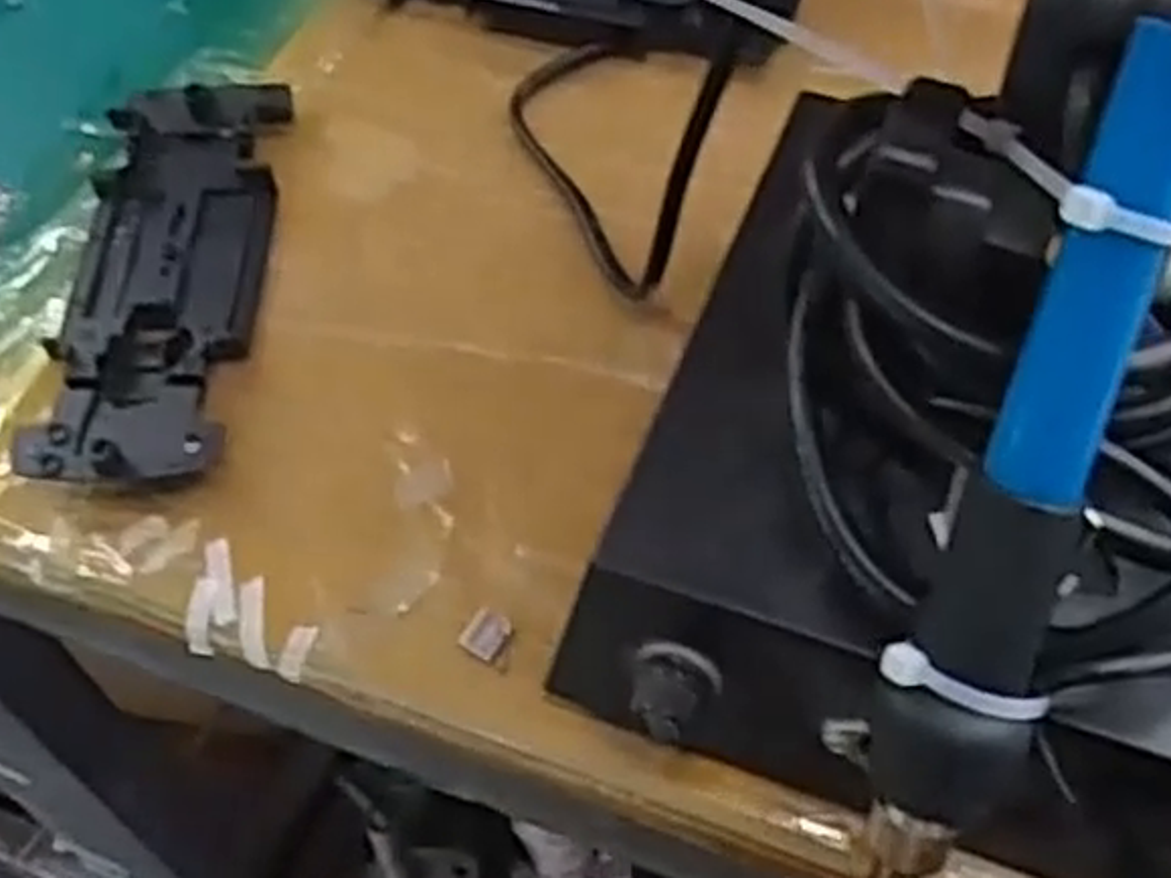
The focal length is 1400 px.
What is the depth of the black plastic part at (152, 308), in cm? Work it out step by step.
Edge pixels: (218, 84), (107, 480)
Actual span: about 10.2 cm
Span in pixels = sqrt((218 - 107)^2 + (480 - 84)^2) = 411 px
Distance from the camera = focal length * actual span / span in pixels = 1400 * 10.2 / 411 = 34.7 cm
